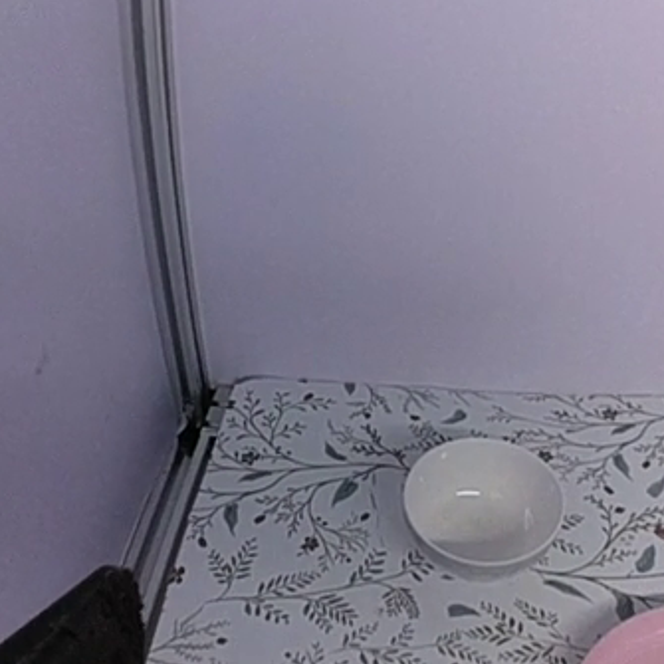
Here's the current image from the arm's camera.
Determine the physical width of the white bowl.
11.4 centimetres
